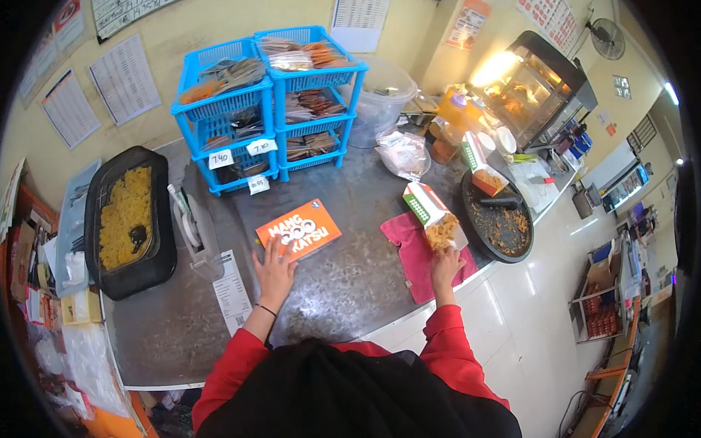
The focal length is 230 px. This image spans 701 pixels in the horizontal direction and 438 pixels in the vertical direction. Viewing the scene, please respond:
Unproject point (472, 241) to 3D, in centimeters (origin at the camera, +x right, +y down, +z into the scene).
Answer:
(40.3, 7.5, 67.5)

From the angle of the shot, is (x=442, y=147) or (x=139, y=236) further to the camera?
(x=442, y=147)

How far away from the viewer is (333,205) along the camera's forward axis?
2.051ft

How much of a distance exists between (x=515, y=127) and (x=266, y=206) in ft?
3.572

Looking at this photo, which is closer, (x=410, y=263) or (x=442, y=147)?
(x=410, y=263)

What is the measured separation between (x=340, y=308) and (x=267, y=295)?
179mm

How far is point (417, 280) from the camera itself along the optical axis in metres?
0.578

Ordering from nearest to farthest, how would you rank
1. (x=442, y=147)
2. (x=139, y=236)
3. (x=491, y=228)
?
(x=139, y=236)
(x=491, y=228)
(x=442, y=147)

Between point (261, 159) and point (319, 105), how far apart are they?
0.822 ft

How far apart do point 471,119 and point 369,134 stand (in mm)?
395

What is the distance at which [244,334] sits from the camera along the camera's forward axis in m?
0.363

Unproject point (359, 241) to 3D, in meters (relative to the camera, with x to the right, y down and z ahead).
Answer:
(0.022, 0.060, 0.599)

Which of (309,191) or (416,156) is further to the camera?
(416,156)

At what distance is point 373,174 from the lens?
0.701 meters

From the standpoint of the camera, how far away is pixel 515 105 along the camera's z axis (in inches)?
30.32

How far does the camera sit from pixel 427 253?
0.619 m

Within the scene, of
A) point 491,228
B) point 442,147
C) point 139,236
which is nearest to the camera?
point 139,236

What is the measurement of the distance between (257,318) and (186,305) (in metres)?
0.219

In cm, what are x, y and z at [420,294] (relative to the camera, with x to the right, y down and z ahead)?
(18.7, 20.1, 56.4)

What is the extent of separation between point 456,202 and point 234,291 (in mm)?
729

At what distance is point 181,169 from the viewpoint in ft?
1.866

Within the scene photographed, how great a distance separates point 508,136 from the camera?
2.593ft

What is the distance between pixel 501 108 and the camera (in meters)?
0.830
